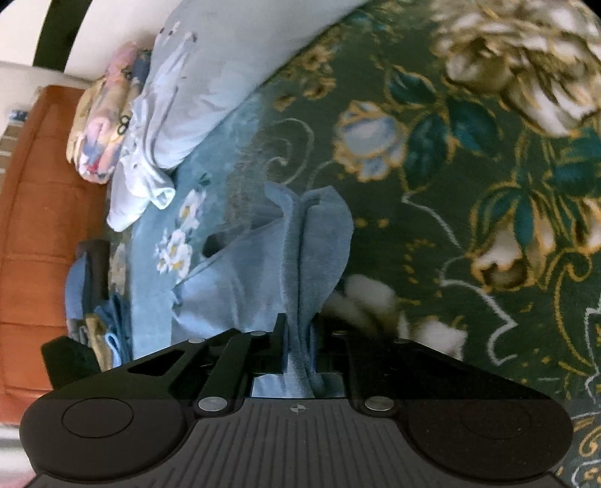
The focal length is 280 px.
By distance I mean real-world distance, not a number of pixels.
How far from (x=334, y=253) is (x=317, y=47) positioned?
0.28 meters

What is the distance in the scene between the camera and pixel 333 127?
0.802 feet

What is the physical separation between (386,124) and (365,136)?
22 mm

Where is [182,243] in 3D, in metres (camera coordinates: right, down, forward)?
(-0.192, -0.023, 0.444)

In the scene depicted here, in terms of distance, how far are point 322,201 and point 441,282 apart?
0.09 m

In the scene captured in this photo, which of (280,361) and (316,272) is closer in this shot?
(280,361)

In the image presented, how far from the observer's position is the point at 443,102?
16.9cm

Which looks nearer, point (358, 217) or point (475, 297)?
point (475, 297)

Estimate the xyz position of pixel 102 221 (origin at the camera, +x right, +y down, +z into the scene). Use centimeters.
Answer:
(-90.1, -16.9, 107.2)

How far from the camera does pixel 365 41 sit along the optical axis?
222mm

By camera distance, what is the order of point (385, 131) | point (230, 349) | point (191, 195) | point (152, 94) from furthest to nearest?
point (152, 94) → point (191, 195) → point (385, 131) → point (230, 349)

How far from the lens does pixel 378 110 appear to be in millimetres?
211

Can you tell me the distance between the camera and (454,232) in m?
0.16

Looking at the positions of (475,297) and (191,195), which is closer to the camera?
(475,297)

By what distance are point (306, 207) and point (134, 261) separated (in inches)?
25.91

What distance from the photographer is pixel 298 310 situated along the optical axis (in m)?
0.14

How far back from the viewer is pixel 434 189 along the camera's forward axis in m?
0.17

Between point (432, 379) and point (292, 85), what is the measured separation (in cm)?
33.3

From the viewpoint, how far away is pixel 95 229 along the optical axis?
1039mm

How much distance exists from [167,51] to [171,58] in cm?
30.2

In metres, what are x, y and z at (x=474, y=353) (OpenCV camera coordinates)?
(0.111, 0.060, 0.143)

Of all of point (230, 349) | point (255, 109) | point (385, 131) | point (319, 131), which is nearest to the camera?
point (230, 349)

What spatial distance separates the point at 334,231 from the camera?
0.14 meters
